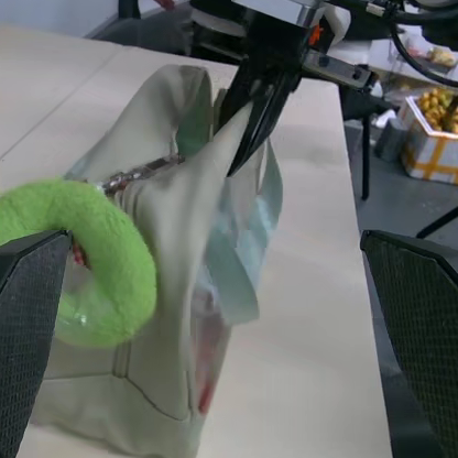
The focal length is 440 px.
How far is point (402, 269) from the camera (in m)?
0.085
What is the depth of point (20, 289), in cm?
7.5
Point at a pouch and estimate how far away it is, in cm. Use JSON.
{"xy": [178, 312], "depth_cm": 16.8}
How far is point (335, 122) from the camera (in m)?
0.631
